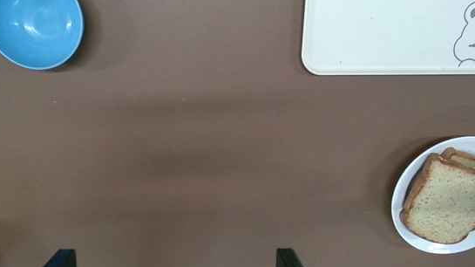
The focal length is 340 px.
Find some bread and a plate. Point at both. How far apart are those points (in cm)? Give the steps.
Bread: pixel (438, 206), depth ~ 55.1 cm
Plate: pixel (462, 143), depth ~ 54.9 cm
Offset in the image plane ~ 11.0 cm
Depth offset = 55.1 - 54.9 = 0.2 cm
Total distance = sqrt(offset in the image plane**2 + depth offset**2) = sqrt(11.0**2 + 0.2**2) = 11.0 cm
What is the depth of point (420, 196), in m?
0.553
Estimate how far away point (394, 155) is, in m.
0.579
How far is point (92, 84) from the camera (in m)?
0.531
